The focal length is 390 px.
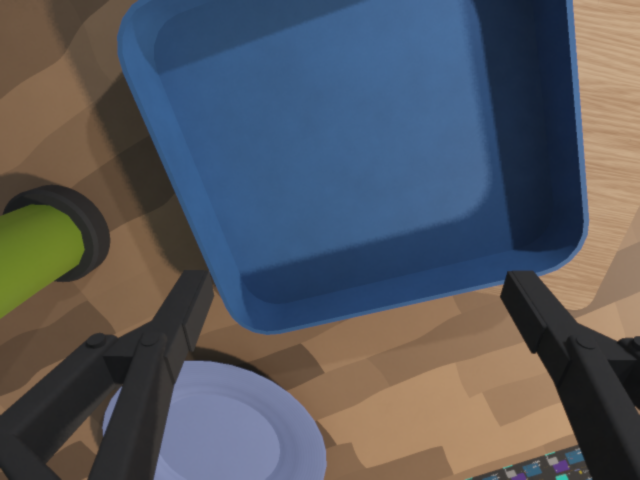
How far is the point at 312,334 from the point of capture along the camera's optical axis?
0.40 meters

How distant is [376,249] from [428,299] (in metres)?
0.07

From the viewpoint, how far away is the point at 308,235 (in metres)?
0.36

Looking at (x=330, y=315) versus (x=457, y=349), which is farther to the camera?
(x=457, y=349)

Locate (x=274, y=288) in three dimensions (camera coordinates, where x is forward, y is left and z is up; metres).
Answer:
(0.378, 0.044, -0.046)

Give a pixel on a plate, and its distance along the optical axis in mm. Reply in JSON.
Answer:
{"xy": [235, 429], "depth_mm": 448}

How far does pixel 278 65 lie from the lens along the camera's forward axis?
1.006 feet

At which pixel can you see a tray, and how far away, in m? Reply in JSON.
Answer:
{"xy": [363, 146], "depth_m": 0.324}

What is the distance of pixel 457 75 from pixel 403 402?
32.3 centimetres

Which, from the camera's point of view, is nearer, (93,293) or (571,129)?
(571,129)

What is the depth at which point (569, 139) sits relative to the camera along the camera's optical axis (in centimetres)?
27.8

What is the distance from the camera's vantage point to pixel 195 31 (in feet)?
0.99

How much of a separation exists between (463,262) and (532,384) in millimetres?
163

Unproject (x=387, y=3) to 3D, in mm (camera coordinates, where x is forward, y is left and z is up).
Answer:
(287, -49, 172)

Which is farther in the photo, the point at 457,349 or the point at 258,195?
the point at 457,349

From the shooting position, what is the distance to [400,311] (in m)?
0.38

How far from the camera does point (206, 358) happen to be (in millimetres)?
419

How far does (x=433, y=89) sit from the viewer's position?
305 millimetres

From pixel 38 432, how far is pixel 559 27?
0.33 m
